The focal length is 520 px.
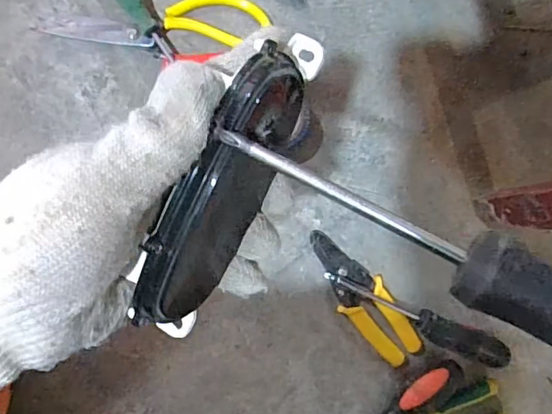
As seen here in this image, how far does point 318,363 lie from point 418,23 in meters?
0.37

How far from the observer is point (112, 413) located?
50.0 centimetres

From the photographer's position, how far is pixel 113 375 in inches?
19.67

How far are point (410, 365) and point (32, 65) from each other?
18.79 inches

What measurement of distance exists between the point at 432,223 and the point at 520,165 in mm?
119

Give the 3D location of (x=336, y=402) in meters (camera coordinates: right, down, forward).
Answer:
(0.064, 0.204, 0.546)

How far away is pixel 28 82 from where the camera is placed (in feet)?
1.55

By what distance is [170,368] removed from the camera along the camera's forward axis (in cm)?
51.1

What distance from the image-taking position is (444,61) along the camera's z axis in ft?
1.82

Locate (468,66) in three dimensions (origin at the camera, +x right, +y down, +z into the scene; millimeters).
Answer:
(205, -150, 558)

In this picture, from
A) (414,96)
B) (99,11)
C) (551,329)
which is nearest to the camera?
(551,329)

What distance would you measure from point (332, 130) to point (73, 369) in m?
0.34

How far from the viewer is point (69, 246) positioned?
17.4cm

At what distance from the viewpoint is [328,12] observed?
0.53 m

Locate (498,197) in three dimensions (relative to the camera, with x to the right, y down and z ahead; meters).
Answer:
(0.222, -0.010, 0.521)

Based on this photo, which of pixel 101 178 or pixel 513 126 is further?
pixel 513 126

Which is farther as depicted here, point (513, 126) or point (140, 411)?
point (513, 126)

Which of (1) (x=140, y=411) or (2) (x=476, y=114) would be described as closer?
(1) (x=140, y=411)

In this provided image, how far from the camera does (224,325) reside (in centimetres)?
52.0

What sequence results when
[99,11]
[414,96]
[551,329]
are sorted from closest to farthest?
1. [551,329]
2. [99,11]
3. [414,96]

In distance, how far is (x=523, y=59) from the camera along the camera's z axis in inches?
21.83

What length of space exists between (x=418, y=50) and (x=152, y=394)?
44.2cm
